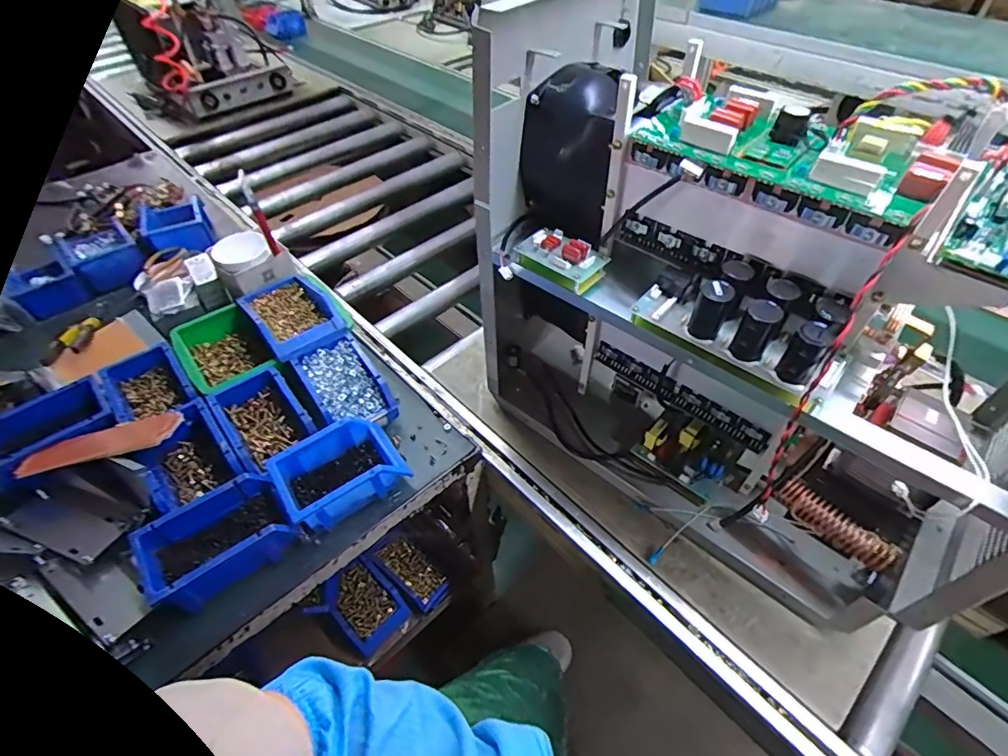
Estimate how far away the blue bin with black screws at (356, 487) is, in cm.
67.5
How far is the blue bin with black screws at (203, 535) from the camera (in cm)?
61.8
